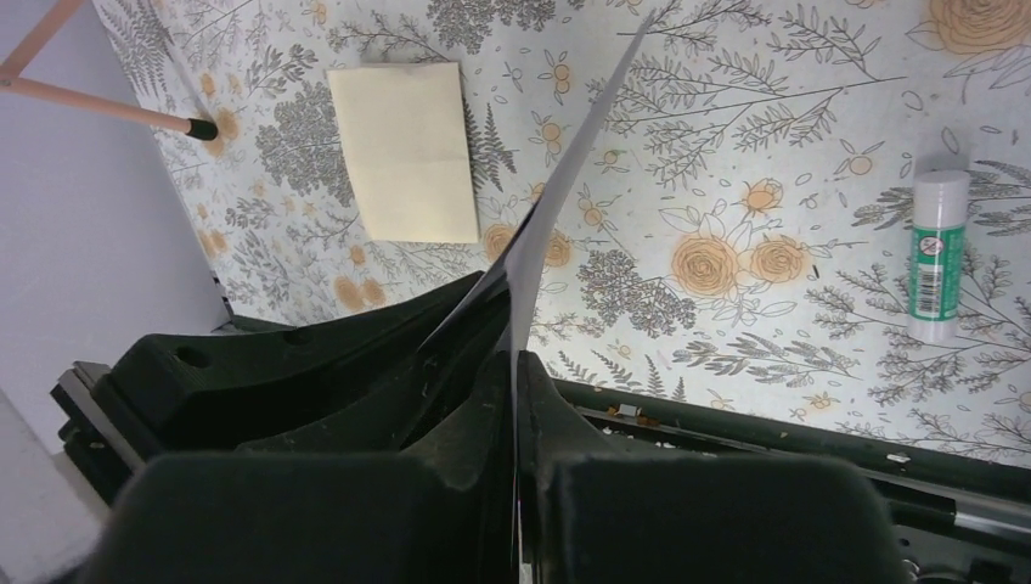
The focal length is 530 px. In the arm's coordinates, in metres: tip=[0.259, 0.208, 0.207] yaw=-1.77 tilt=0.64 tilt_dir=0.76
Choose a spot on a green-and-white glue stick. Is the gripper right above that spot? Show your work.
Green-and-white glue stick: at (939, 250)
Where the gripper would land: (707, 176)
Offset right in the picture: about 0.113 m
Offset up in the picture: about -0.012 m
Picture right, in the arm's axes = (cos(yaw), sin(yaw)) = (cos(-1.77), sin(-1.77)) = (-0.198, -0.980)
Picture up, in the arm's axes = (-sin(yaw), cos(yaw)) = (0.980, -0.198)
Move = offset right * picture right + offset up * picture up = 0.113 * (-0.198, -0.980) + (-0.012) * (0.980, -0.198) = (-0.034, -0.108) m
Goal = tip + move = (0.259, 0.208) + (-0.034, -0.108) = (0.225, 0.100) m
Distance to move = sqrt((-0.034)^2 + (-0.108)^2) = 0.113 m
Lined up (within 0.02 m)? 0.113 >= 0.02, so no
